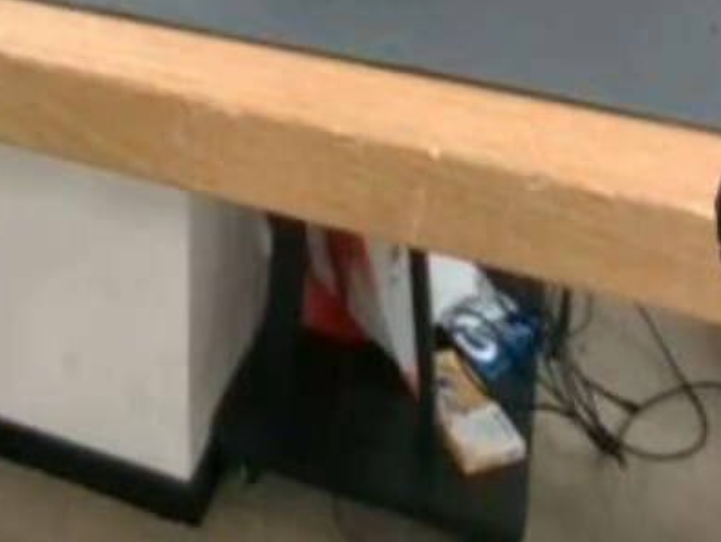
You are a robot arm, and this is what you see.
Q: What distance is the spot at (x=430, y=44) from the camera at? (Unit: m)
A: ~0.278 m
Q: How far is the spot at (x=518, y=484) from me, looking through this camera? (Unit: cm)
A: ~124.9 cm
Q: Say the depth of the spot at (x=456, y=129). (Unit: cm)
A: ~23.5 cm
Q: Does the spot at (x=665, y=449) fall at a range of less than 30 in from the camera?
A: no
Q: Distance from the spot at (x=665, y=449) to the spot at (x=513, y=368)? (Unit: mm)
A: ~258 mm
